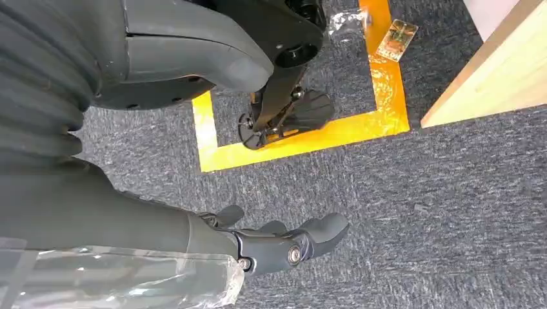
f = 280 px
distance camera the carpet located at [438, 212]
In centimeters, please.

57.1

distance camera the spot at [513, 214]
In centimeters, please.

52.9

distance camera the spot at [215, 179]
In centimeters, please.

75.7

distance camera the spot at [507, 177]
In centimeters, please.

53.5

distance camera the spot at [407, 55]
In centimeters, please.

60.8

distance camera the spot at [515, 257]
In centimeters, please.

52.4

